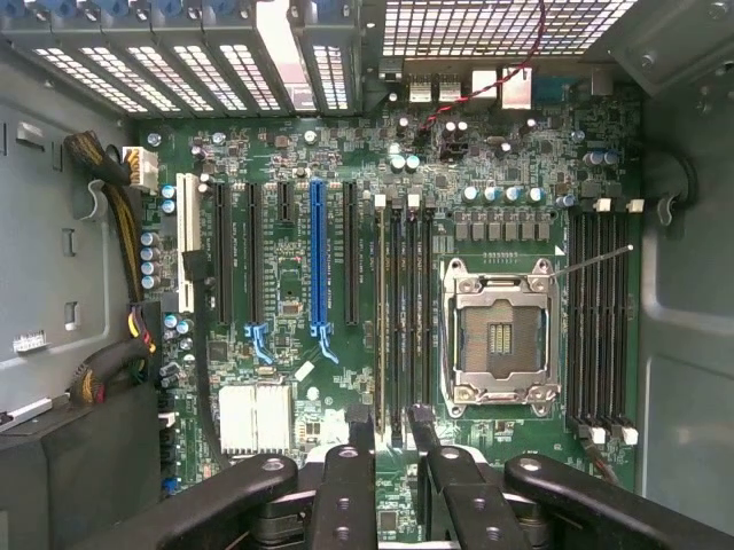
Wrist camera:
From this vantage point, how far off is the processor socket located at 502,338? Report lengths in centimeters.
~28.9 cm

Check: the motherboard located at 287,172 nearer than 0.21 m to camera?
nope

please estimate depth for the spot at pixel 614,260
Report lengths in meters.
~0.288 m

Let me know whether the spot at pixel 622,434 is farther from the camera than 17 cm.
yep

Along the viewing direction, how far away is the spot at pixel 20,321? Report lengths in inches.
~7.8 in

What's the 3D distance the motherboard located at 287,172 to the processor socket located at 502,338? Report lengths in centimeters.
~17.4 cm

